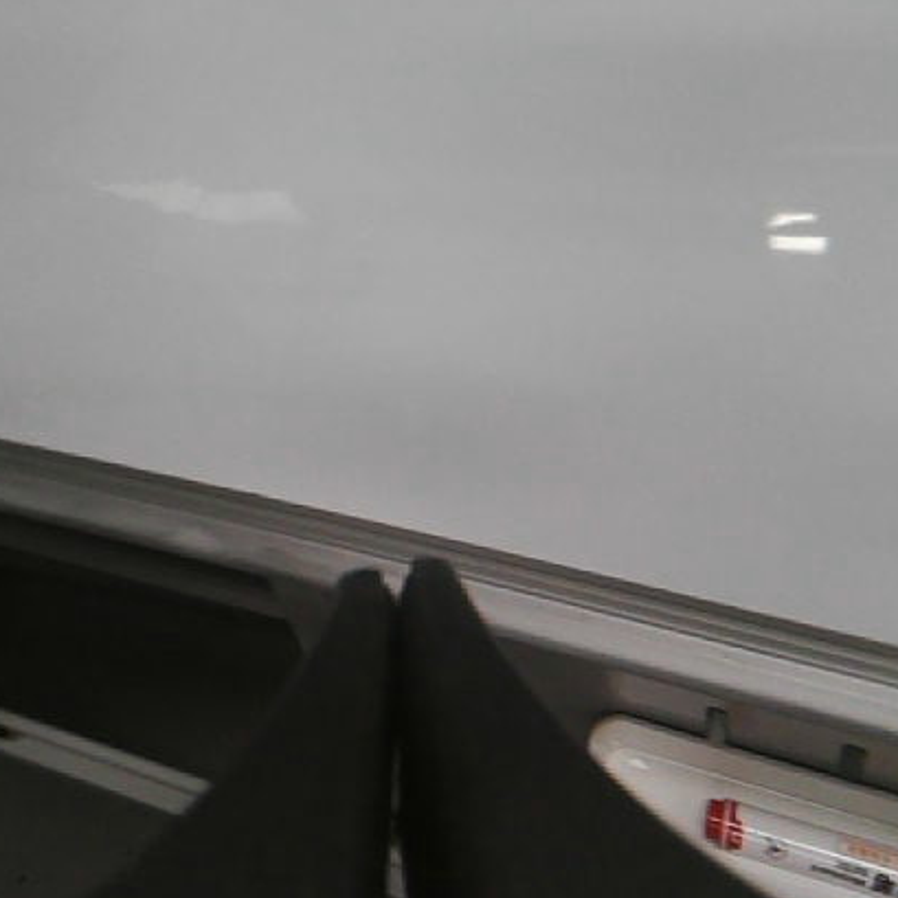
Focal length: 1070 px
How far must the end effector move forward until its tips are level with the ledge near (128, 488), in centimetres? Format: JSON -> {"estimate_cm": 15.9}
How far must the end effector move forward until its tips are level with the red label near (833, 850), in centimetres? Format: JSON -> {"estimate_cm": 16.4}
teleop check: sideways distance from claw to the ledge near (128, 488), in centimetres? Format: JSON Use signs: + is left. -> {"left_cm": 7.1}
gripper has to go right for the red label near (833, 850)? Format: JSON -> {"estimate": true}
